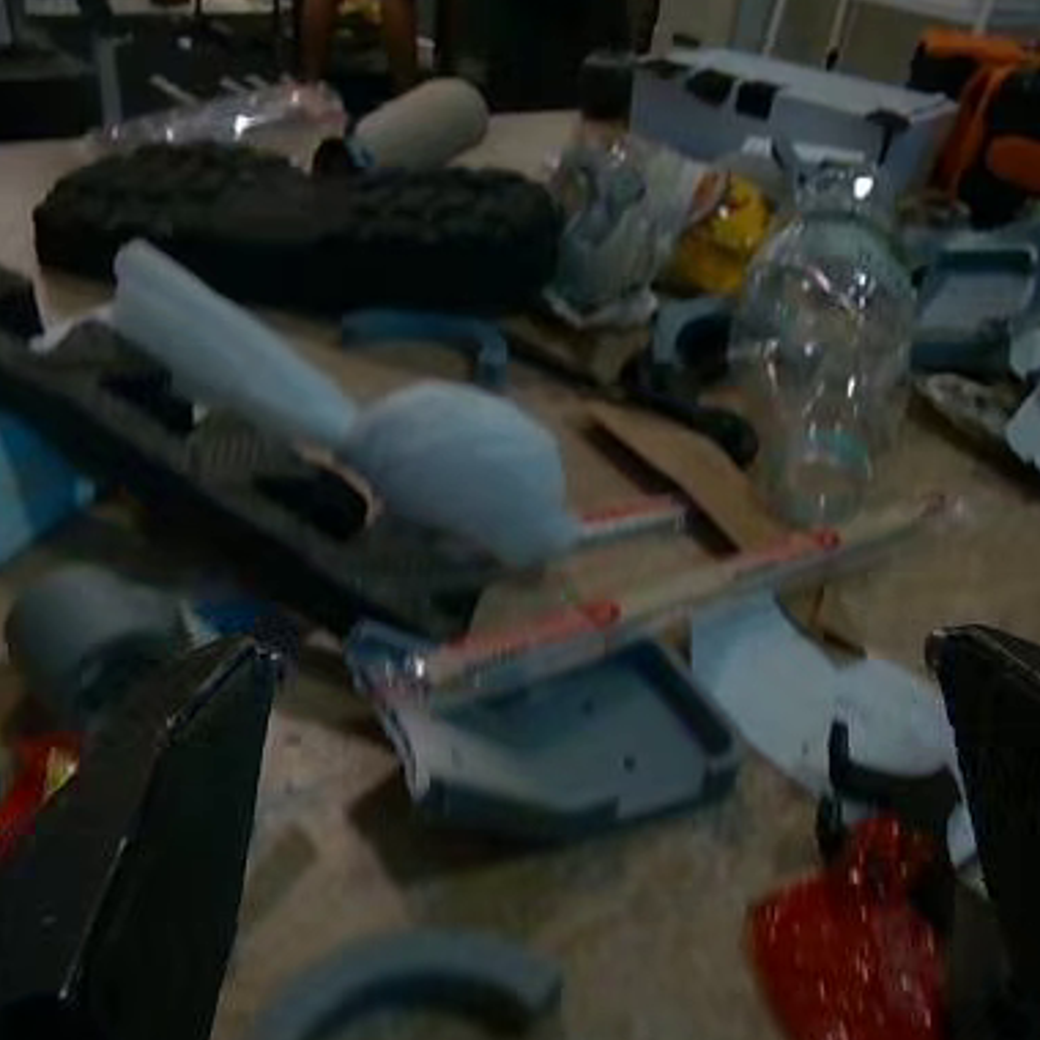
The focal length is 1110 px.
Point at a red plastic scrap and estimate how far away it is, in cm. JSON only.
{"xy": [844, 1011], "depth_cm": 19.3}
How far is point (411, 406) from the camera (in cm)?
29.1
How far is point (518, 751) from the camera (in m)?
0.235
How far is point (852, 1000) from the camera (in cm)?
19.5
